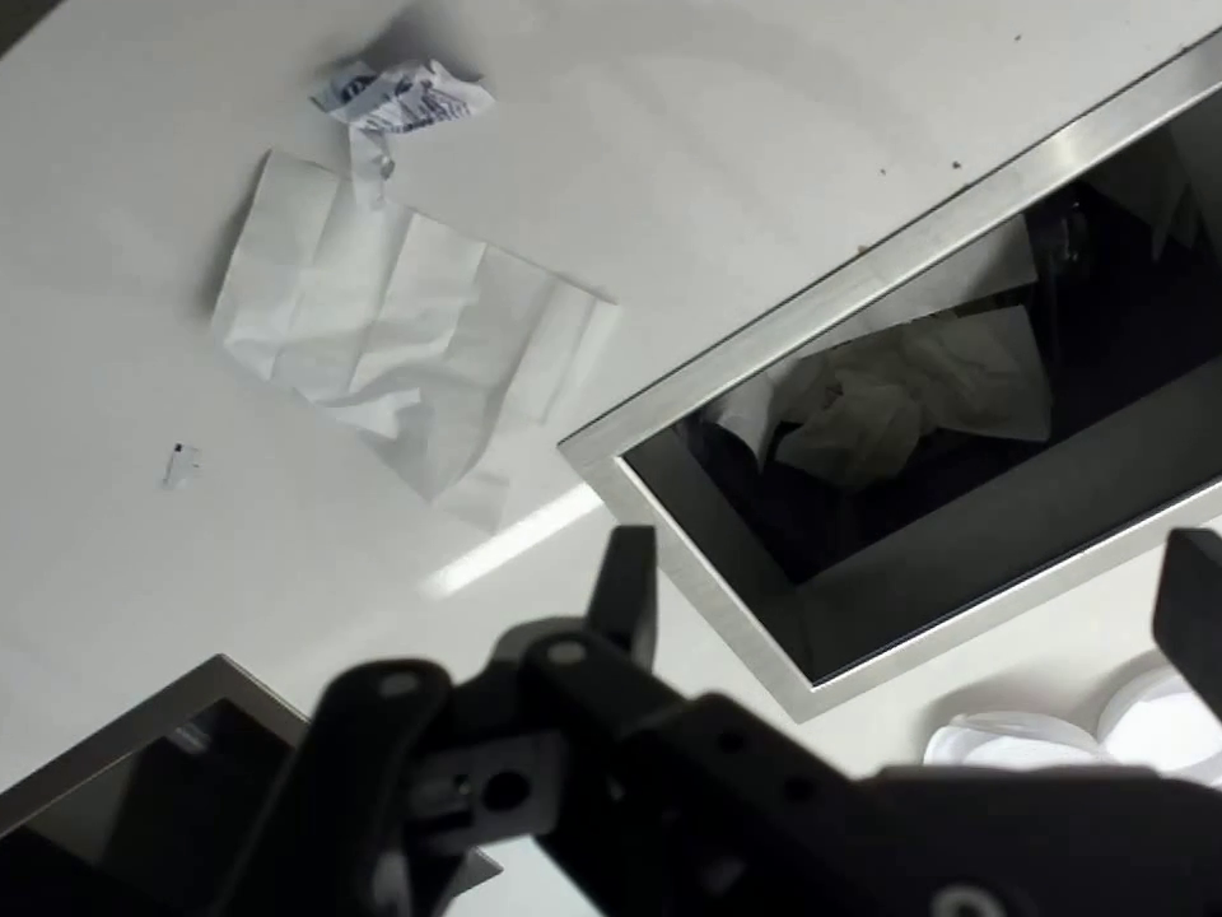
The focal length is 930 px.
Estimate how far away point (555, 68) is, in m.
0.299
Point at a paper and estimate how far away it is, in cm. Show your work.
Position in the image: (386, 316)
Opposite edges: (352, 426), (448, 226)
Span in pixels = sqrt((448 - 352)^2 + (426 - 226)^2) = 222 px
True span ≈ 8.2 cm
Depth = focal length * true span / span in pixels = 930 * 8.2 / 222 = 34.4 cm
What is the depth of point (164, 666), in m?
0.421
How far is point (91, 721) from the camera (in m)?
0.435
